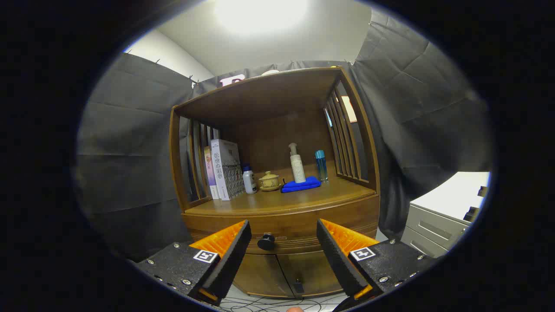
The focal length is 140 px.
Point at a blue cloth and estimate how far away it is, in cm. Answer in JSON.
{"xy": [293, 186], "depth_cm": 47.6}
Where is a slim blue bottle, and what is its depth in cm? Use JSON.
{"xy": [321, 159], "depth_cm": 53.1}
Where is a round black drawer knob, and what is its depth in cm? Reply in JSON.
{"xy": [266, 241], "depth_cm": 25.5}
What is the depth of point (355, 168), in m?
0.408
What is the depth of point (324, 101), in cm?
51.7
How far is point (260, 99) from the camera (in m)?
0.438
